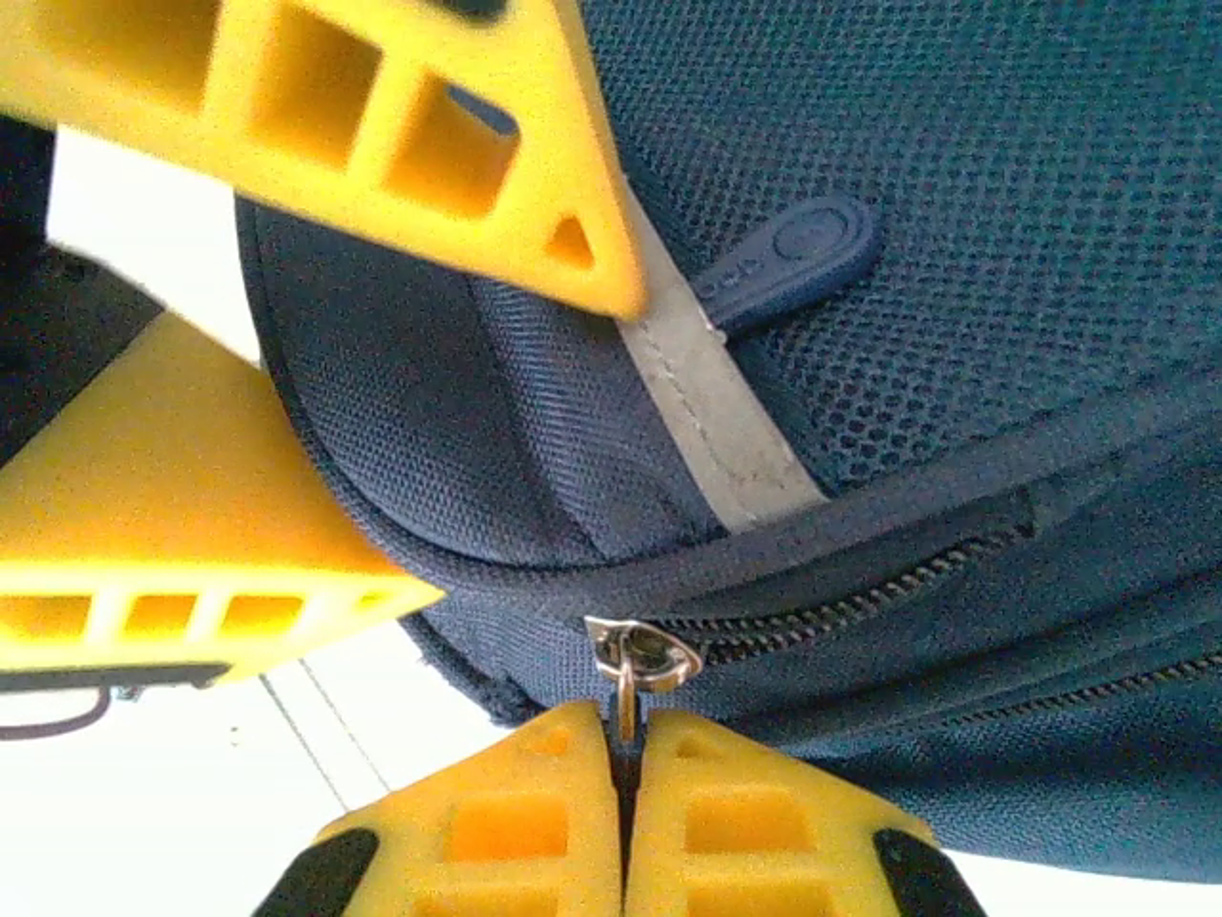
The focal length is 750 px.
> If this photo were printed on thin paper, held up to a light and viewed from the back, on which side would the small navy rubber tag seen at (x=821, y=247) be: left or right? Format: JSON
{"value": "left"}
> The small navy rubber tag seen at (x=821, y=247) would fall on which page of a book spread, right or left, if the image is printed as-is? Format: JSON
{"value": "right"}
